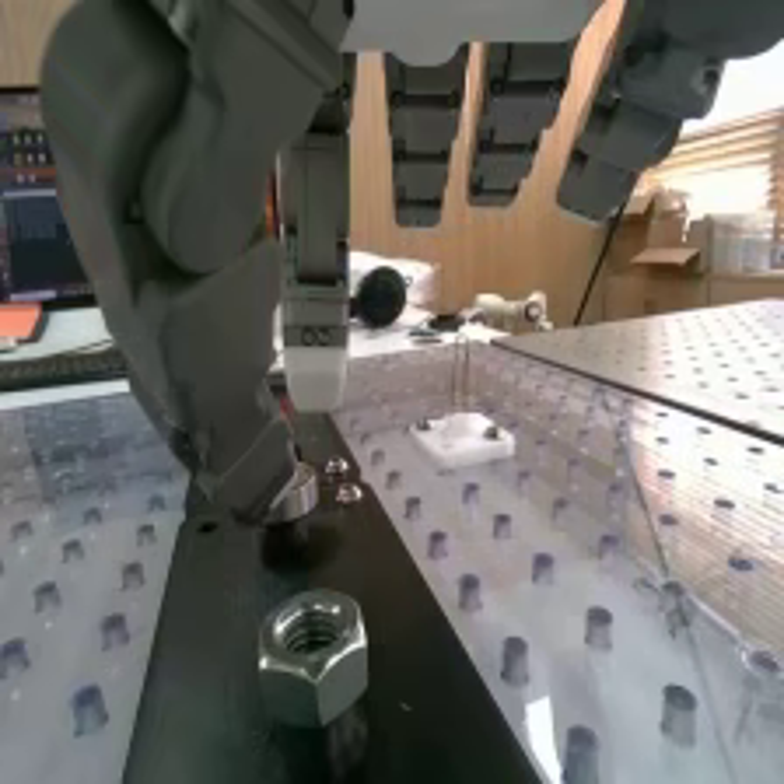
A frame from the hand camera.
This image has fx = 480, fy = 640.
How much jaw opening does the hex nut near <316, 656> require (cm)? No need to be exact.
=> My estimate is 2 centimeters.
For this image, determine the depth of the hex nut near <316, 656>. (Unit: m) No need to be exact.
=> Its depth is about 0.08 meters.
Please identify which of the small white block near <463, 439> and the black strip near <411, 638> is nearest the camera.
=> The black strip is closest.
